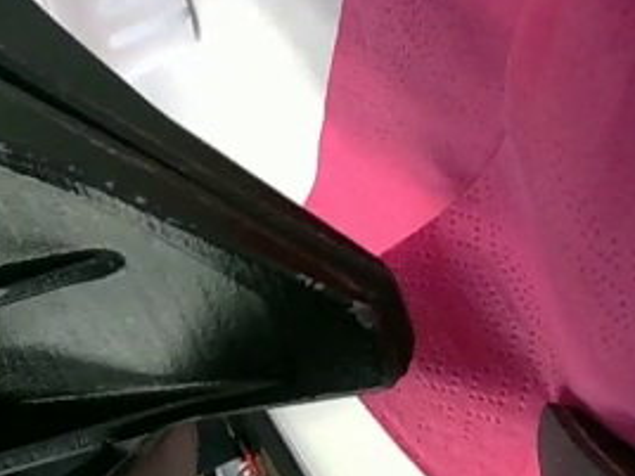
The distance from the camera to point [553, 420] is 13.7 cm.
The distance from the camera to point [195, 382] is 12.1 cm.
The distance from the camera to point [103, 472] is 11.0 cm.
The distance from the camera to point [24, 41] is 12.5 cm.
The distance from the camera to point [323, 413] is 36.0 cm.
